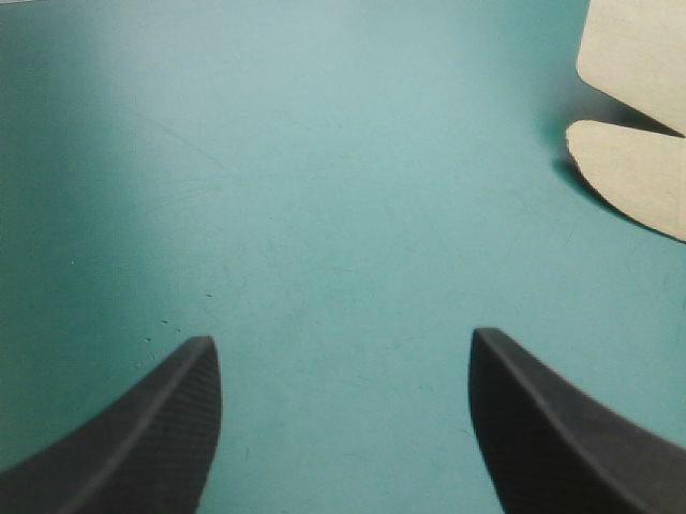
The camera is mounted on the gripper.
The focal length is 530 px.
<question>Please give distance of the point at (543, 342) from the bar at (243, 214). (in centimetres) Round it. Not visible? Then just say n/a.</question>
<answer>n/a</answer>
